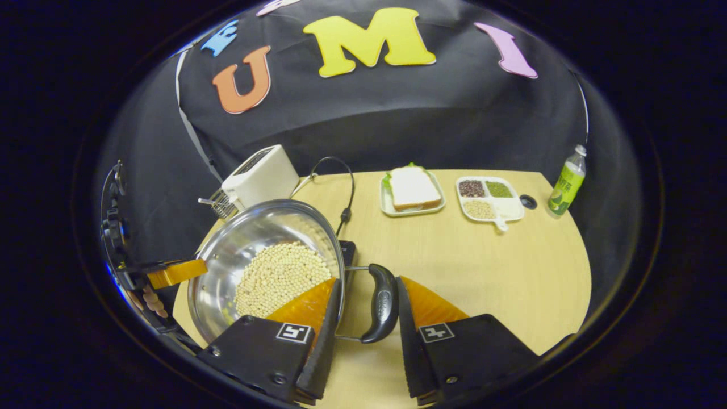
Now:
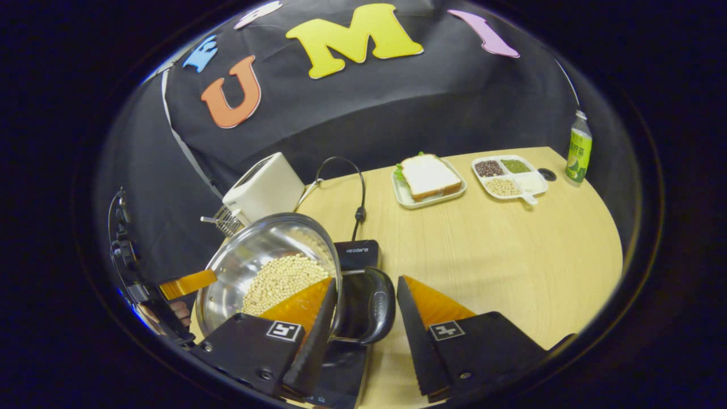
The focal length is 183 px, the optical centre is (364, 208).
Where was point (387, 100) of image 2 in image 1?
[390, 108]
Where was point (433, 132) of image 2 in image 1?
[429, 144]
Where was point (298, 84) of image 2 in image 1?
[307, 80]
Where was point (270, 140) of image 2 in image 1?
[272, 130]
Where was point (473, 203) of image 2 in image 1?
[448, 220]
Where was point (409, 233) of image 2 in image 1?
[384, 239]
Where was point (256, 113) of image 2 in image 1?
[263, 103]
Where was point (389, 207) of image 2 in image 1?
[373, 212]
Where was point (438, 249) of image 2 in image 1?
[406, 257]
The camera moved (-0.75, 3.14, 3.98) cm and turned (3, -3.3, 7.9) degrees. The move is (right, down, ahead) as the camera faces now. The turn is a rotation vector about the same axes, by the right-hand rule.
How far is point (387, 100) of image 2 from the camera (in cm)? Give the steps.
Match in image 1: (390, 108)
Lens distortion: too large to triangulate
Estimated depth ≈ 44.8 cm
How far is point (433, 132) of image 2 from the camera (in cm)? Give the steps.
Match in image 1: (429, 144)
Lens distortion: too large to triangulate
Estimated depth ≈ 50.5 cm
